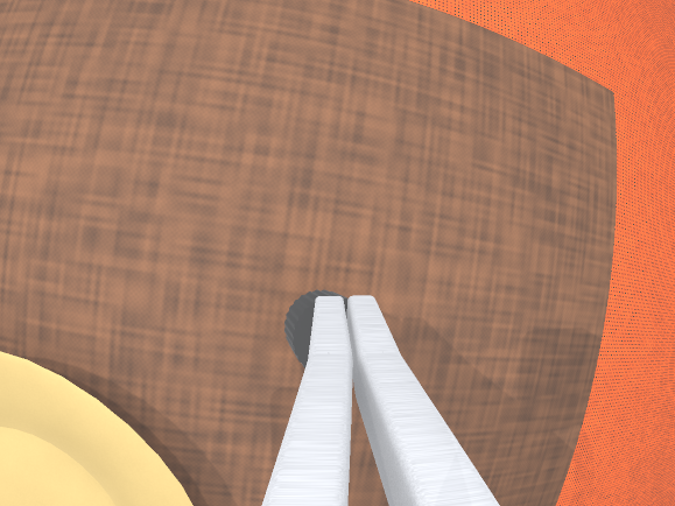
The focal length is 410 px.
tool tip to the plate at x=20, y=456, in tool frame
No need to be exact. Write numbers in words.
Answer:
Left one hundred twenty-three millimetres; down fifty-eight millimetres; back sixteen millimetres.
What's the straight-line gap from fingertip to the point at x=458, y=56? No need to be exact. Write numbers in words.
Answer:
One hundred twenty-one millimetres.
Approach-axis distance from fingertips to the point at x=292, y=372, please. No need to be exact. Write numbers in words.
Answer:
Eighteen millimetres.
